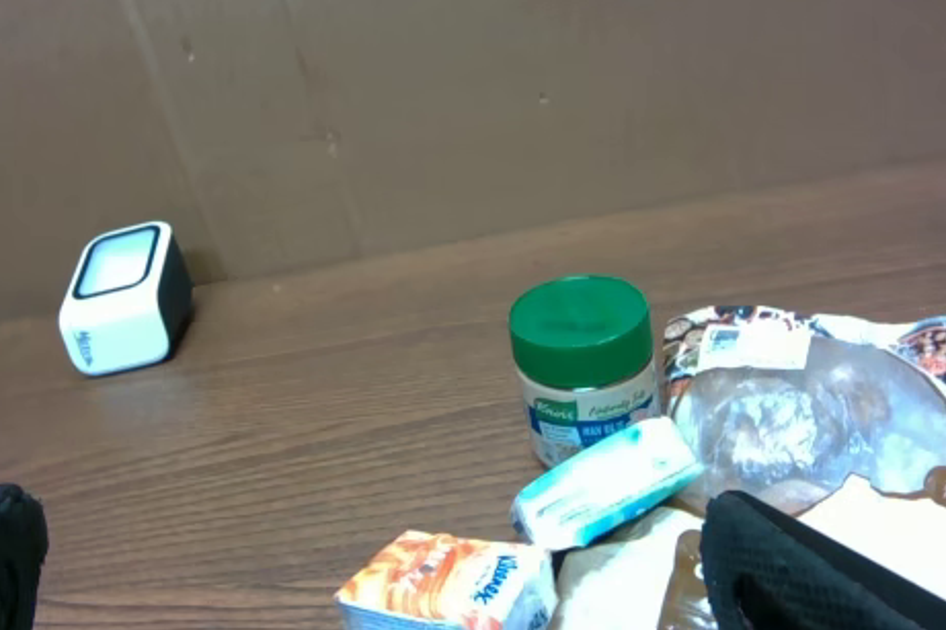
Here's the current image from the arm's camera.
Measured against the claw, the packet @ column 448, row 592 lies right.
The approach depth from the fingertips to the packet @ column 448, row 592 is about 102 millimeters.
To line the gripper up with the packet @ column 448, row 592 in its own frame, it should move 22 millimeters to the right and 135 millimeters down.
